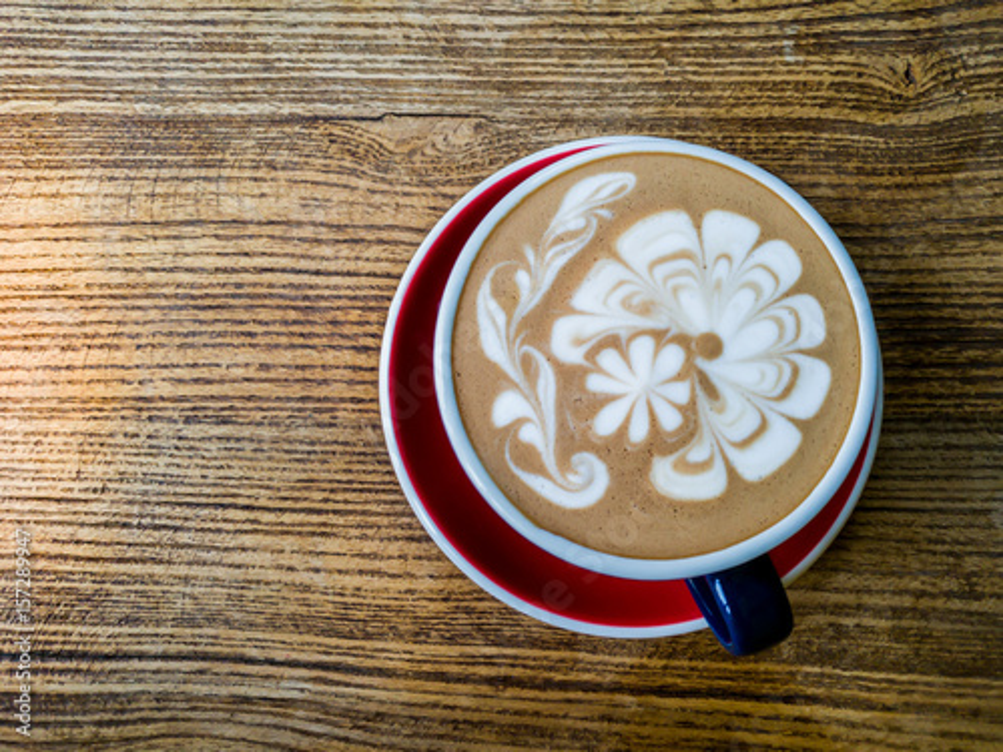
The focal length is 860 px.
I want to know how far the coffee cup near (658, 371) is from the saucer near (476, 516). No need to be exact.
72 millimeters
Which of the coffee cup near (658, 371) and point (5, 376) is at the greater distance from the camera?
point (5, 376)
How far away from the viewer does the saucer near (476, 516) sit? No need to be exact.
257 millimeters
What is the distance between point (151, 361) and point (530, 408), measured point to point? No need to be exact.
137 millimeters
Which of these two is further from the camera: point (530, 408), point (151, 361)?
point (151, 361)
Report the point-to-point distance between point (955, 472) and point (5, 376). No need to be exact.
311 millimeters
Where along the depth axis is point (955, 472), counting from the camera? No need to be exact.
274 millimeters
